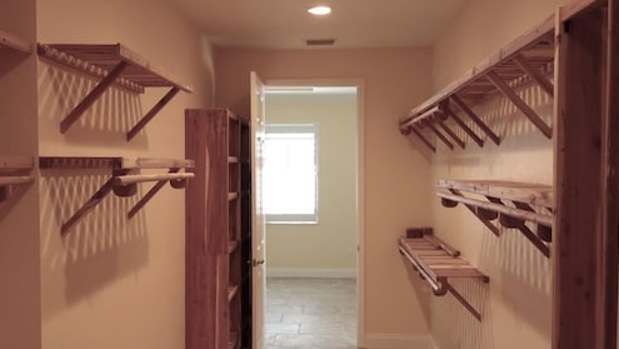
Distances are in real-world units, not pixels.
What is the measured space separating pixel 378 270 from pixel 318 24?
2112 millimetres

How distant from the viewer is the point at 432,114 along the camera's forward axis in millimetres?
3229

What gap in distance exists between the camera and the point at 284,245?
795 cm

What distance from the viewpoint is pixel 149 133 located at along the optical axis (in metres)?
2.86

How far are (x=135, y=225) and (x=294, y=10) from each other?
1713 millimetres

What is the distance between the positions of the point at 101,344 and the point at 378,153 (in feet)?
9.65

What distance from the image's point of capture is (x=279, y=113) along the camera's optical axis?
7862 millimetres

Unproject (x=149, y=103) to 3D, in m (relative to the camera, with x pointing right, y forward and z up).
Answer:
(-0.85, 2.88, 0.38)

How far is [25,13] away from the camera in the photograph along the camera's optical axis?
1757 millimetres

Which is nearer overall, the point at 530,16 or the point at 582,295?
the point at 582,295

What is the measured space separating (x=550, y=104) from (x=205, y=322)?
8.23 feet

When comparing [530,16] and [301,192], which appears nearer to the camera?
[530,16]

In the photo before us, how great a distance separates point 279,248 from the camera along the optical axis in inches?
313

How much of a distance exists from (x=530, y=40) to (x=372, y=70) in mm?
3261

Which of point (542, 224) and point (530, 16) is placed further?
point (530, 16)

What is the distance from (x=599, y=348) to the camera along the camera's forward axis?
1176 mm

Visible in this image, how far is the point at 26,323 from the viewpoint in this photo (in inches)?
68.8

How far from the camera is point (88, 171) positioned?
212 cm

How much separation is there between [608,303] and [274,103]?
709 centimetres

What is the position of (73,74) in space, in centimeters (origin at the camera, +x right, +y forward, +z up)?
(-87, 199, 37)

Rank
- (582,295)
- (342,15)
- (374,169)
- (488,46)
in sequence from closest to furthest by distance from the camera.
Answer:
(582,295) → (488,46) → (342,15) → (374,169)

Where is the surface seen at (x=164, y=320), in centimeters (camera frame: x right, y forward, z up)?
(-85, 313, -85)

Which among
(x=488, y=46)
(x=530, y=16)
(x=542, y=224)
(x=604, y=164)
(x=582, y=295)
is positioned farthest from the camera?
(x=488, y=46)
